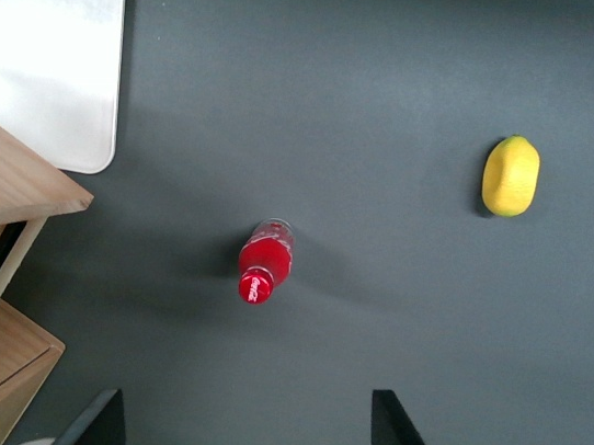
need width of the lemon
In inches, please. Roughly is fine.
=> 2 inches
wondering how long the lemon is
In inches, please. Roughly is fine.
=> 3 inches
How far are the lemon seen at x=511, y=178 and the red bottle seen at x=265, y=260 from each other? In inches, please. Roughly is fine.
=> 11 inches
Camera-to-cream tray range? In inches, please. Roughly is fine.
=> 20 inches
